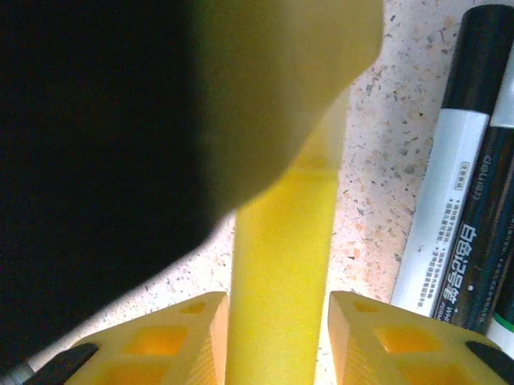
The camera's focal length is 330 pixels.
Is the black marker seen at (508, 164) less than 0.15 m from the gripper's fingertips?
yes
